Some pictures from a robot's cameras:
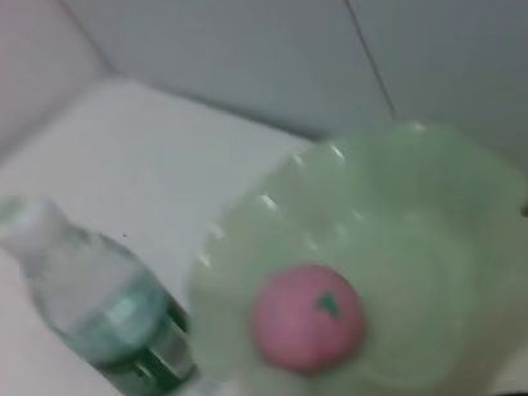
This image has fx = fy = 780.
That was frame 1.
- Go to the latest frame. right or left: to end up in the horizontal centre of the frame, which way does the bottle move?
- right
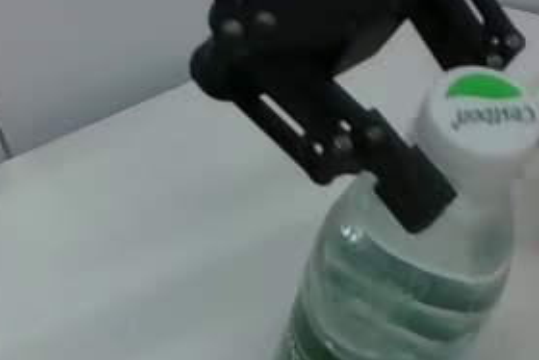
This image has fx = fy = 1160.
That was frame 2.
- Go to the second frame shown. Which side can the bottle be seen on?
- right
